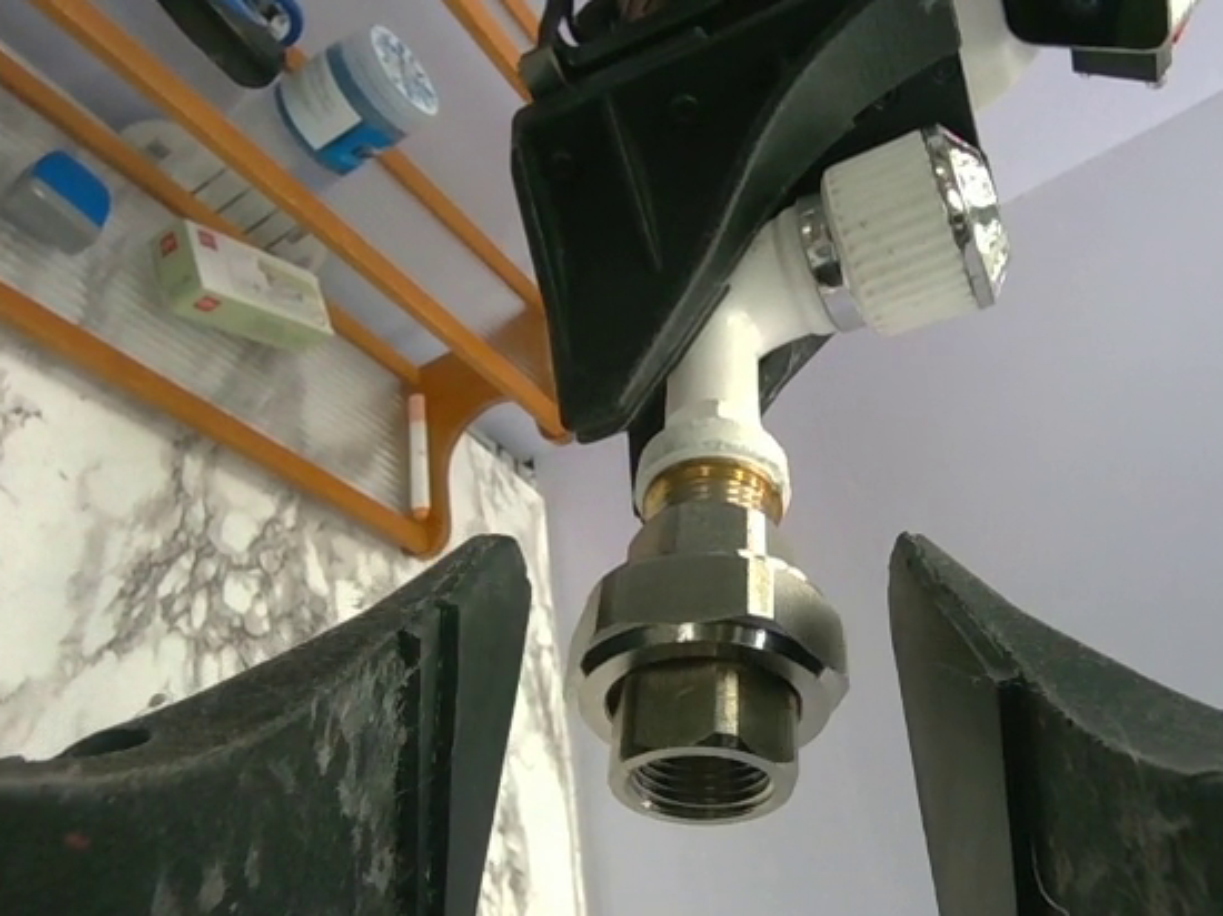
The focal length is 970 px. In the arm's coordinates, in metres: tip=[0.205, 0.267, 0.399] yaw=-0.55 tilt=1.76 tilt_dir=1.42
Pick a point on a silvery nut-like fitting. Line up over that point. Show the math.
Silvery nut-like fitting: at (708, 676)
Spot straight below the gripper: (703, 555)
Gap right in the picture ~ 0.004 m
Gap up in the picture ~ -0.024 m
Picture right, in the arm's axes = (cos(yaw), sin(yaw)) = (cos(-0.55), sin(-0.55)) = (0.853, -0.523)
Picture up, in the arm's axes = (-sin(yaw), cos(yaw)) = (0.523, 0.853)
Move = gap right * picture right + gap up * picture up = 0.004 * (0.853, -0.523) + (-0.024) * (0.523, 0.853) = (-0.009, -0.023) m
Goal = tip + move = (0.205, 0.267) + (-0.009, -0.023) = (0.196, 0.244) m
Distance to move = sqrt((-0.009)**2 + (-0.023)**2) = 0.025 m
Lined up before moving (within 0.02 m)? 0.025 >= 0.02, so no
